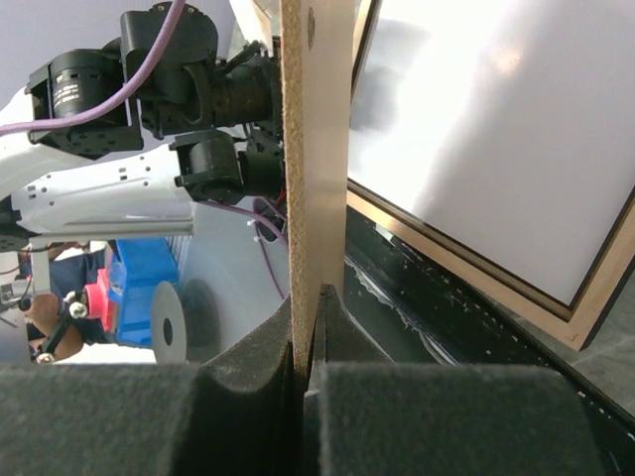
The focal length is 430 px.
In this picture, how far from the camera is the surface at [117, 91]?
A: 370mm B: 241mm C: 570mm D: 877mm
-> A
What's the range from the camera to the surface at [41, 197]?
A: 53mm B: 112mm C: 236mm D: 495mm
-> D
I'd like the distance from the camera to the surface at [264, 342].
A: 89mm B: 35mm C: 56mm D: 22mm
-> A
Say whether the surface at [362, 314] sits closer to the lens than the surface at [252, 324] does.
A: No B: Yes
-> B
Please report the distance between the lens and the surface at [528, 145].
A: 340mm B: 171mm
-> A
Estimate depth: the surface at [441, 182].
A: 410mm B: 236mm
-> A
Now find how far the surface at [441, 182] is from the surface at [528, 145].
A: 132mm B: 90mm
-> B
